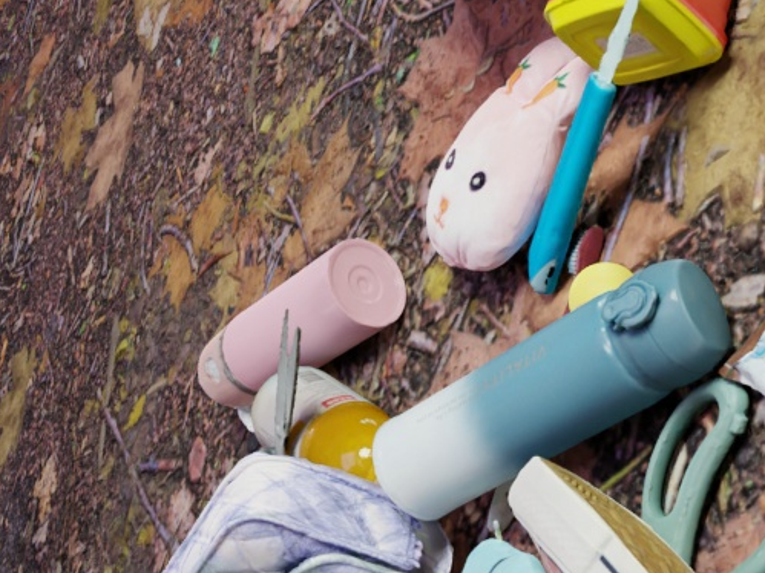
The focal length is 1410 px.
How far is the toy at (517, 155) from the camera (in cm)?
86.8
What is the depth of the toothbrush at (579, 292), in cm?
81.2
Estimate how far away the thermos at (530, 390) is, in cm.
74.3
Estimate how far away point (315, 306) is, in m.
0.987
